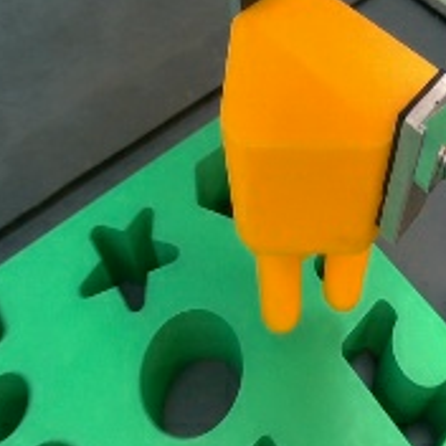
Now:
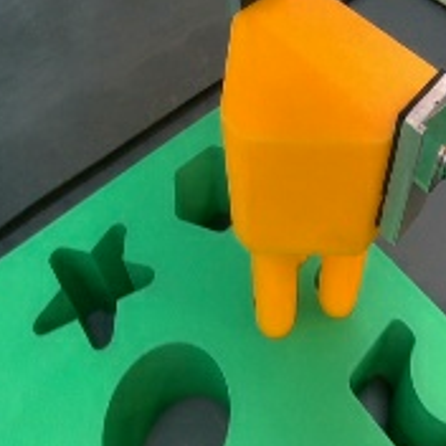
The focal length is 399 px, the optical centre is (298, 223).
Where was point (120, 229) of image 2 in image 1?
[149, 212]
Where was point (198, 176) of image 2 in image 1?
[215, 168]
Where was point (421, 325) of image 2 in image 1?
[403, 305]
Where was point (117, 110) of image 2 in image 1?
[140, 103]
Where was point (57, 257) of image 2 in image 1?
[95, 233]
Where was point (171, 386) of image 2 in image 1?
[190, 347]
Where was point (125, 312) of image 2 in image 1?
[155, 283]
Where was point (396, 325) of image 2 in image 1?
[381, 304]
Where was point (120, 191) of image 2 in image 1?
[148, 179]
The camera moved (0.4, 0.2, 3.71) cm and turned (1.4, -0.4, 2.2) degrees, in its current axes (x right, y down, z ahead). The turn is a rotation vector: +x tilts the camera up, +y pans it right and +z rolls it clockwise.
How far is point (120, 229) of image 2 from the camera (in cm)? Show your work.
Match in image 1: (149, 212)
Lens distortion: small
Corrected for the turn = (149, 212) rotated by (-1.4, 0.4, -2.2) degrees = (152, 227)
Shift in x = 152 − 120 = 32 px
Pixels from centre = 152 − 298 = -146 px
Depth = (focal length × move right − pixels from centre × move ahead) / shift = (399 × 0.4 − (-146) × 3.71) / 32 = (159.6 − (-541.66)) / 32 = 701.26 / 32 = 21.9 cm
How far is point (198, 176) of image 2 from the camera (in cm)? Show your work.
Match in image 1: (215, 168)
Lens distortion: small, but non-square pixels can throw off triangulation
Depth ≈ 25.6 cm
